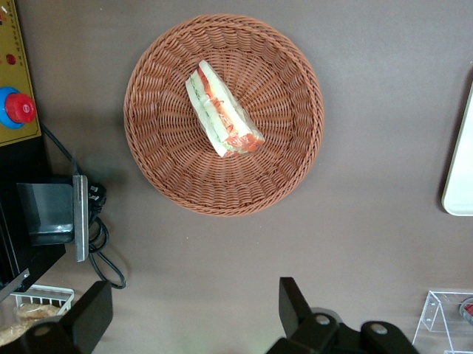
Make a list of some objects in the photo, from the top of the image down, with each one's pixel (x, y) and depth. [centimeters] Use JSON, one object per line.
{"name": "round wicker basket", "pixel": [270, 77], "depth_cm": 43.8}
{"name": "wrapped sandwich", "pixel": [228, 127], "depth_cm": 35.8}
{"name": "white plastic basket", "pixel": [62, 298], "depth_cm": 59.0}
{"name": "wrapped bread", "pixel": [28, 315], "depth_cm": 58.2}
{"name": "clear acrylic box", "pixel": [441, 328], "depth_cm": 60.9}

